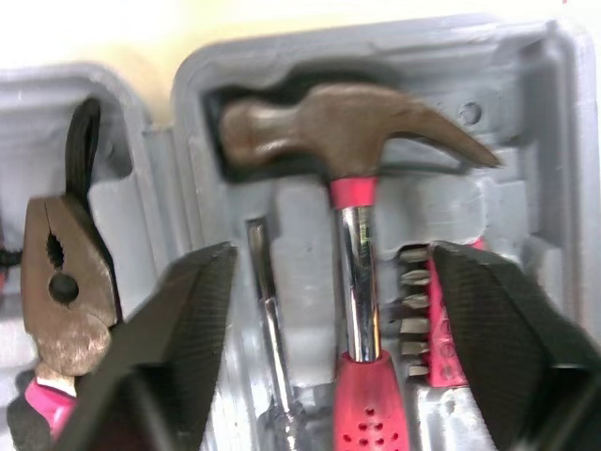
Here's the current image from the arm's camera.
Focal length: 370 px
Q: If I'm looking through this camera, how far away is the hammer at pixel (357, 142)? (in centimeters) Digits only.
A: 10.2
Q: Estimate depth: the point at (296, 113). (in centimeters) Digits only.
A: 10.1
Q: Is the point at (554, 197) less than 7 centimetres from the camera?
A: no
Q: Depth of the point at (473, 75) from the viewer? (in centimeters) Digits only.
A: 11.2
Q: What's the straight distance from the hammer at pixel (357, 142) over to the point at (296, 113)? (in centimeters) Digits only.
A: 1.9
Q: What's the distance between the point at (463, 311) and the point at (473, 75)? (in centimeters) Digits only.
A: 7.1
